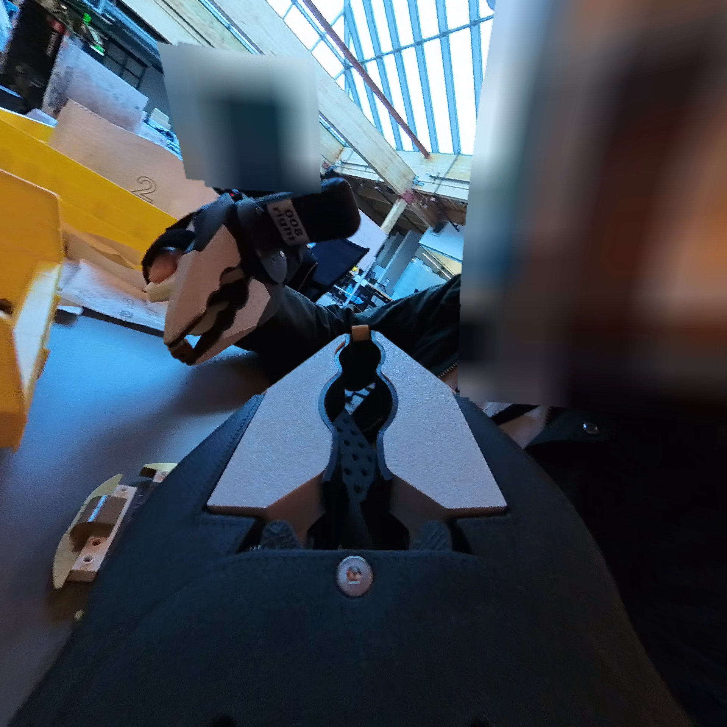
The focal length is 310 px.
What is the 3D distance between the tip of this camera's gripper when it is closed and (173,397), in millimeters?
219

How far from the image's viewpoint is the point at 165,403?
26.6cm

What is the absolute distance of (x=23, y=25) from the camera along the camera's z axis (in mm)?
751

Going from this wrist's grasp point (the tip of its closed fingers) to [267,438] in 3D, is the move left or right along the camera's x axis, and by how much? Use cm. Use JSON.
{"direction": "left", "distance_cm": 2.5}

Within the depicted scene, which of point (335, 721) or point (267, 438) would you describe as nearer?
point (335, 721)

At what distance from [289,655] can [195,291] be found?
0.192 m

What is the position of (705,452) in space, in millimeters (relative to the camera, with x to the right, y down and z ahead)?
(243, 63, 216)

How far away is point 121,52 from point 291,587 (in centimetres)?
789.4

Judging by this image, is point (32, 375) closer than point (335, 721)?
No

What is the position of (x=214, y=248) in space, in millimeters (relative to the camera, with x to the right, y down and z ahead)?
(-102, -79, 210)

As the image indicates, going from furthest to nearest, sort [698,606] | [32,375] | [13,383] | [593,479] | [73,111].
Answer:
[73,111] → [593,479] → [698,606] → [32,375] → [13,383]

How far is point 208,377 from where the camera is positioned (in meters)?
0.336

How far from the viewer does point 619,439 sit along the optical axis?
25.7cm

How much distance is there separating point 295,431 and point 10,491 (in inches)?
7.12

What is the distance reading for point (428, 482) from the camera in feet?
0.226

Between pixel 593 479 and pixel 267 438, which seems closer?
pixel 267 438

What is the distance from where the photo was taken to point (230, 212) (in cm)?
23.4

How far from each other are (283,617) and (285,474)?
29 millimetres

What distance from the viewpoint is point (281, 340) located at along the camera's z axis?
1.385 feet

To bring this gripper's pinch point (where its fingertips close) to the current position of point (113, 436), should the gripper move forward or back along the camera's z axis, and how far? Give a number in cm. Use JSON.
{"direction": "forward", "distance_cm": 5.8}

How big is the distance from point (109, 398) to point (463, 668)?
0.287m

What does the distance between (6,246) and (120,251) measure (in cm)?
19.9

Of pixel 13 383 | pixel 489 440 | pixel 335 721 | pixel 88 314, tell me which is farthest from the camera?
pixel 88 314

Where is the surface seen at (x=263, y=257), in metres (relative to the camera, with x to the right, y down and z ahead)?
(-0.085, -0.090, 0.259)

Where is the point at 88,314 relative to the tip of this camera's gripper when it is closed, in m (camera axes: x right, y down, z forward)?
(-0.279, -0.036, 0.157)

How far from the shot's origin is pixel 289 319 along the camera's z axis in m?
0.424

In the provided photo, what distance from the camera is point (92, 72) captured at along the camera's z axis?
3.459 feet
